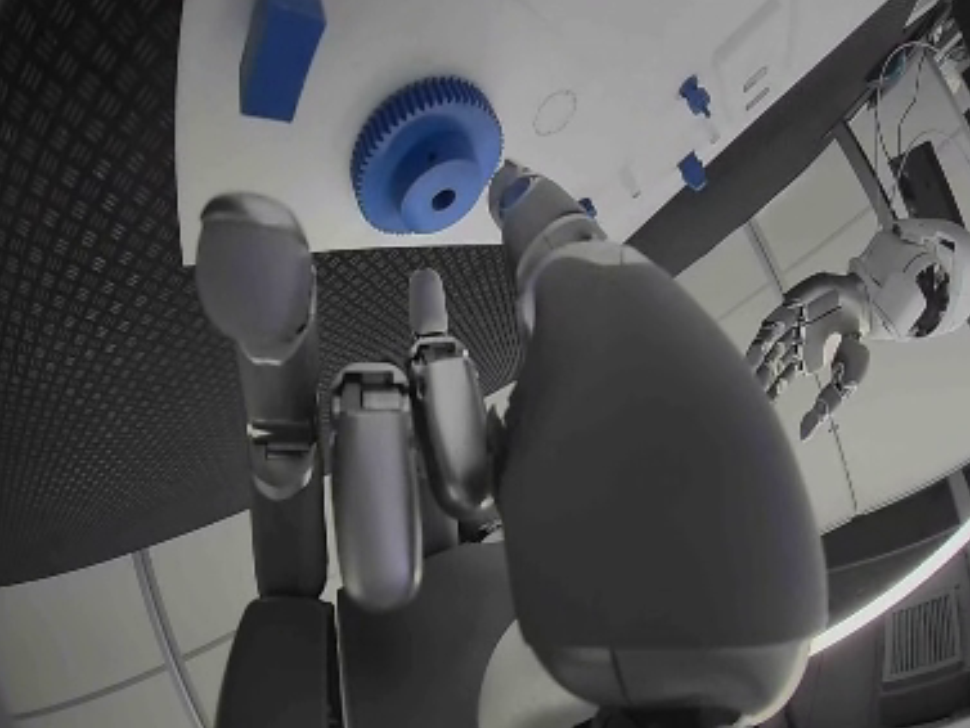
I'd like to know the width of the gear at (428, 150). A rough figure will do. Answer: 6 cm.
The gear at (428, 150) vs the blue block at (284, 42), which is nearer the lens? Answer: The blue block.
